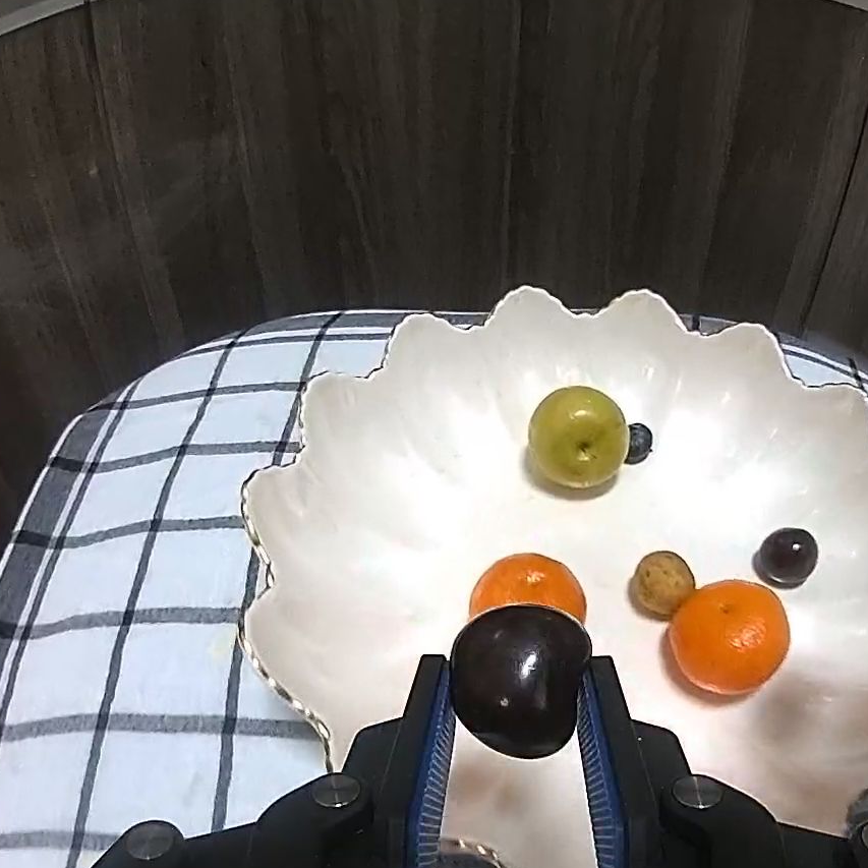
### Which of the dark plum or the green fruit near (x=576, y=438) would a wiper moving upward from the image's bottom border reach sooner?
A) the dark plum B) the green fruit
A) the dark plum

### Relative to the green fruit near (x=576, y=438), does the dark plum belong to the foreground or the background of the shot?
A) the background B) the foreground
B) the foreground

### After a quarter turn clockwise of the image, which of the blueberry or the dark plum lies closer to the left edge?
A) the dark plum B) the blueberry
A) the dark plum

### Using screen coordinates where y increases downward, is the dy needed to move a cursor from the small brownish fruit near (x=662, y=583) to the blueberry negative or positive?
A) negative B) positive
A) negative

